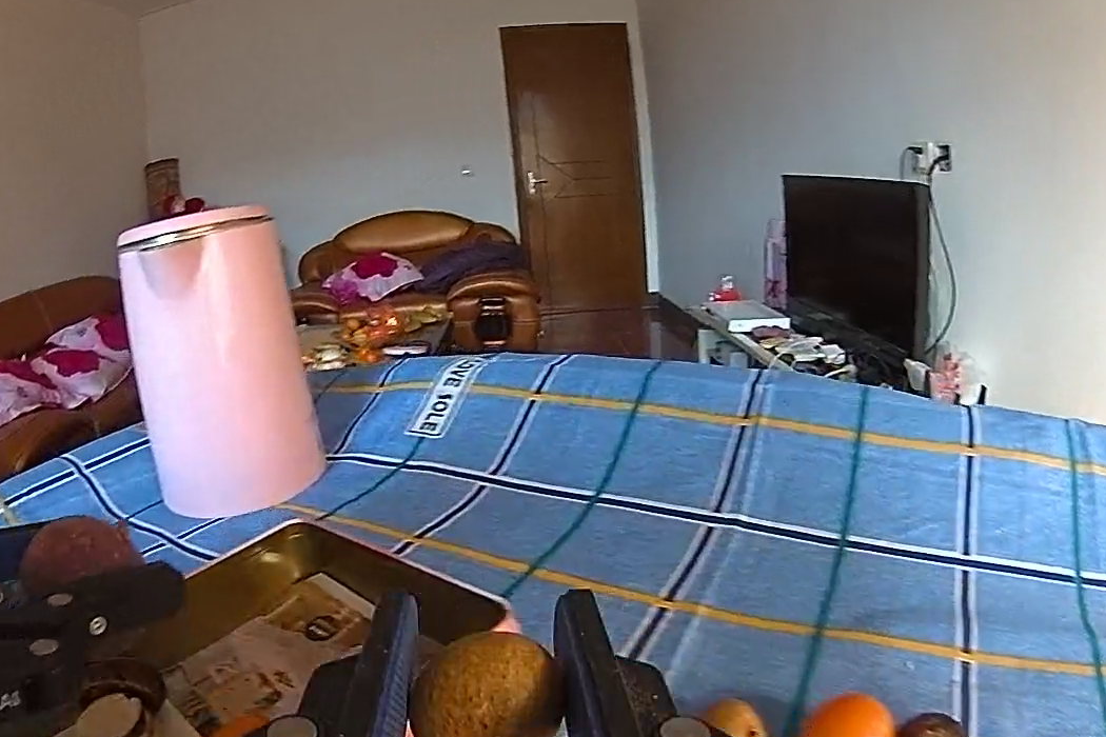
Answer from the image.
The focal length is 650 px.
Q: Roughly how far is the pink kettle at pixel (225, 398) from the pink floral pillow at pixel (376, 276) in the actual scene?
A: 3.227 m
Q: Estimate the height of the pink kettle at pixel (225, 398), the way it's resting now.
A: 0.194 m
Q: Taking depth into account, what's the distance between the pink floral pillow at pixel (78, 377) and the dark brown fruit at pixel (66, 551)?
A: 2.564 m
